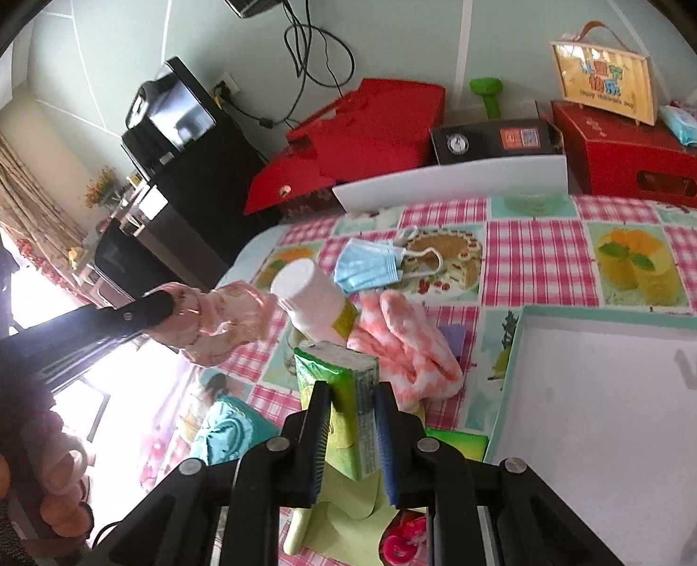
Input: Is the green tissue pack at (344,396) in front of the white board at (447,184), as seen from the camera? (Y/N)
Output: Y
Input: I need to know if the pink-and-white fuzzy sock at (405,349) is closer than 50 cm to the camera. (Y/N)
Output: Y
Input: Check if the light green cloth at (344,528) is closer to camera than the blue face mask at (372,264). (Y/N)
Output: Y
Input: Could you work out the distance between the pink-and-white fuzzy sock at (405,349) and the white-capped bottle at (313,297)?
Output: 90 mm
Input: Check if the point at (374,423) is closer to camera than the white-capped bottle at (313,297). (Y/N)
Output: Y
